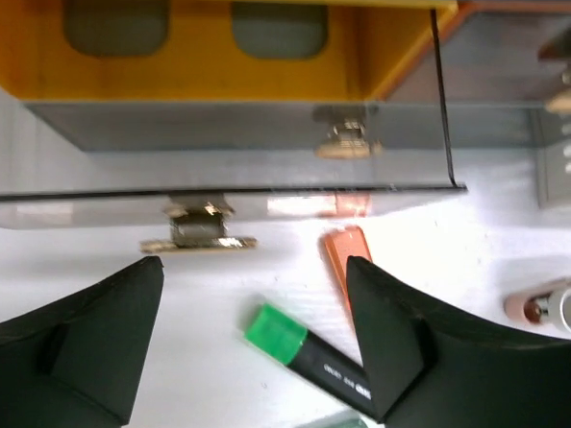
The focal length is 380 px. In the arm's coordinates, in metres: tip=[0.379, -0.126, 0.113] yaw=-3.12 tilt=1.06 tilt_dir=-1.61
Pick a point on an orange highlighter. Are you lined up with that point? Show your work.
Orange highlighter: at (345, 242)
Where the gripper would land if lowered straight down: (241, 272)
Gap right in the image ≈ 0.067 m
Gap up in the image ≈ 0.019 m
Image right, in the arm's axes = (cos(yaw), sin(yaw)) = (cos(-3.12), sin(-3.12)) = (-1.000, -0.022)
Image up, in the arm's axes = (-sin(yaw), cos(yaw)) = (0.022, -1.000)
Move = gap right × image right + gap up × image up = 0.067 × (-1.000, -0.022) + 0.019 × (0.022, -1.000) = (-0.067, -0.020) m
Target = tip + move = (0.379, -0.126) + (-0.067, -0.020) = (0.312, -0.146) m
Distance to move = √((-0.067)² + (-0.020)²) = 0.070 m
Lined up (within 0.02 m)? 0.070 ≥ 0.02, so no
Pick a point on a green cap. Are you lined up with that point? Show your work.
Green cap: at (275, 333)
Where the gripper would land if lowered straight down: (241, 272)
Gap right in the image ≈ 0.020 m
Gap up in the image ≈ -0.037 m
Image right, in the arm's axes = (cos(yaw), sin(yaw)) = (cos(-3.12), sin(-3.12)) = (-1.000, -0.022)
Image up, in the arm's axes = (-sin(yaw), cos(yaw)) = (0.022, -1.000)
Move = gap right × image right + gap up × image up = 0.020 × (-1.000, -0.022) + (-0.037) × (0.022, -1.000) = (-0.021, 0.037) m
Target = tip + move = (0.379, -0.126) + (-0.021, 0.037) = (0.358, -0.089) m
Distance to move = √((-0.021)² + 0.037²) = 0.043 m
Lined up (within 0.02 m)? 0.043 ≥ 0.02, so no
